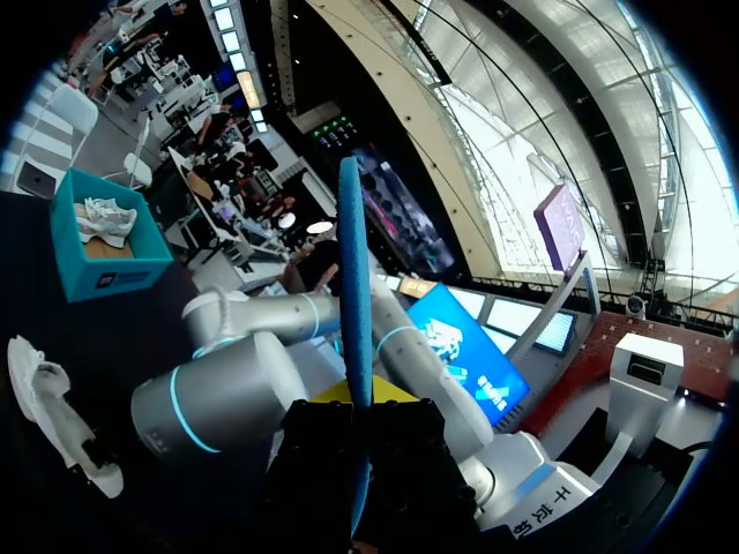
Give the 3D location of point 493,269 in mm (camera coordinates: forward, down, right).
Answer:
(5772, -339, 3278)

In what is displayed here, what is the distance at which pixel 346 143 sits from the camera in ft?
18.050

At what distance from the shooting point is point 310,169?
19.050ft

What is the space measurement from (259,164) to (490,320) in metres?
6.217

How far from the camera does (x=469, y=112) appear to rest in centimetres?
374.3

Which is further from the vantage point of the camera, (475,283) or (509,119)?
(475,283)

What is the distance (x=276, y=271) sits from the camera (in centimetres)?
402.0

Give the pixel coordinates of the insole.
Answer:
(356, 287)

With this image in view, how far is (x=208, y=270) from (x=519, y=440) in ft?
9.038

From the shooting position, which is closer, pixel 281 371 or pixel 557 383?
pixel 281 371

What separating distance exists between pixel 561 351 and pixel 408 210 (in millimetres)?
4823

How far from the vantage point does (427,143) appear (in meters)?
4.777

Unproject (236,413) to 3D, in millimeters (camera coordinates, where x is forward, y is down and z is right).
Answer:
(156, 106, -106)

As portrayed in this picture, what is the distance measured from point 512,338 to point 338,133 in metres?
5.908

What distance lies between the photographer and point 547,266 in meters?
3.937

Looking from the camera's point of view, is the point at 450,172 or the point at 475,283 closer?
the point at 450,172

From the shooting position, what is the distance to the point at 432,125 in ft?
14.826

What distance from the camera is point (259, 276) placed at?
2.981m
